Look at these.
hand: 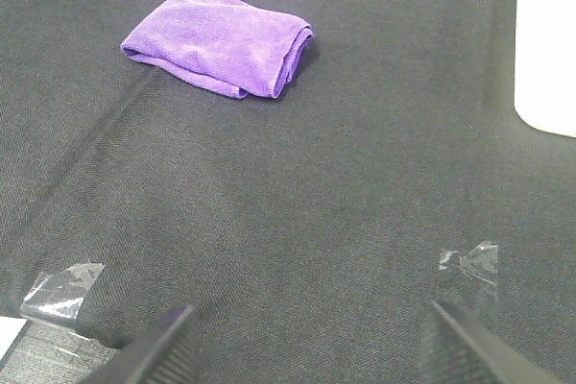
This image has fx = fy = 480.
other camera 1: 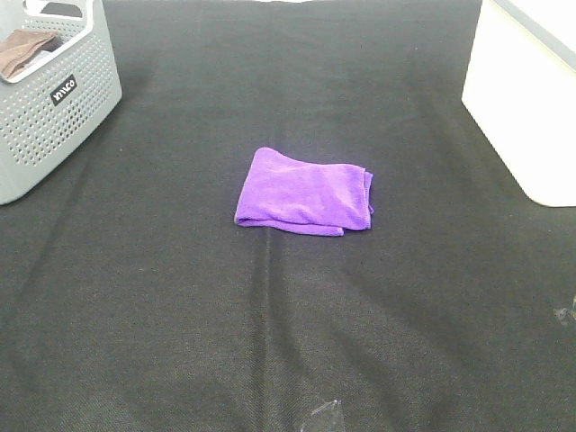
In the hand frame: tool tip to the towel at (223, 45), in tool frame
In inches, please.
It's 3.1 in to the left, 2.2 in up and 16.9 in forward.
